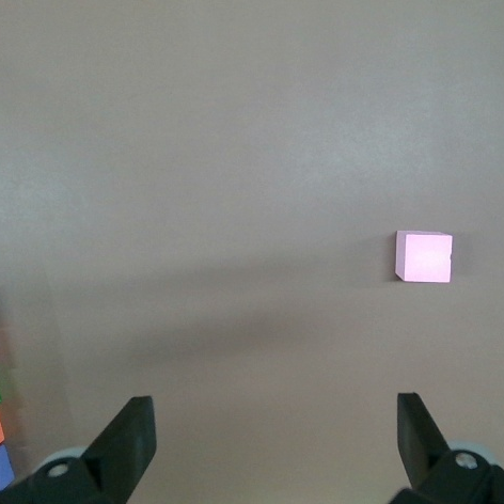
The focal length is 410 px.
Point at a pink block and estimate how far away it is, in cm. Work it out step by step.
Location: (424, 252)
Edge pixels: (422, 280), (424, 231)
Size in pixels = sqrt((424 - 422)^2 + (280 - 231)^2) = 49 px
Actual size: about 6.3 cm
Distance = focal length * actual size / size in pixels = 410 * 6.3 / 49 = 52.7 cm
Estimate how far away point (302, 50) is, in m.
0.556
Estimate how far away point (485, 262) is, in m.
0.590
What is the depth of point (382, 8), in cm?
54.9
